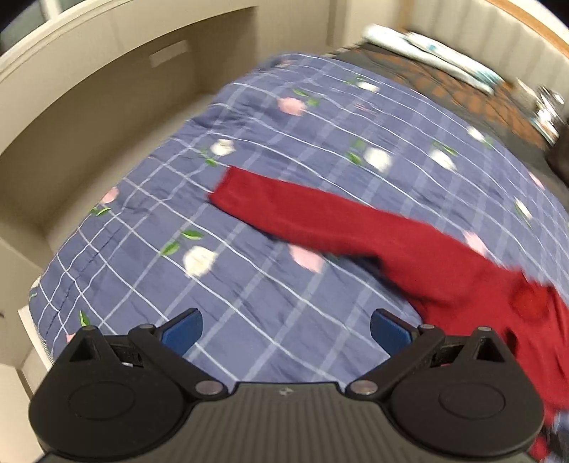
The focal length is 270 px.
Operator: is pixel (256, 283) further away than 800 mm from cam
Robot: no
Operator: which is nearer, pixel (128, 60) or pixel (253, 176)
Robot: pixel (253, 176)
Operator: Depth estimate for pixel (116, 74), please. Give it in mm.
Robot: 931
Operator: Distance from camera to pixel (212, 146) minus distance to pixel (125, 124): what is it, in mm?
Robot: -689
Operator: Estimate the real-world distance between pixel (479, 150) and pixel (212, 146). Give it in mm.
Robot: 629
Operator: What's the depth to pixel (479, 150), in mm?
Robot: 497
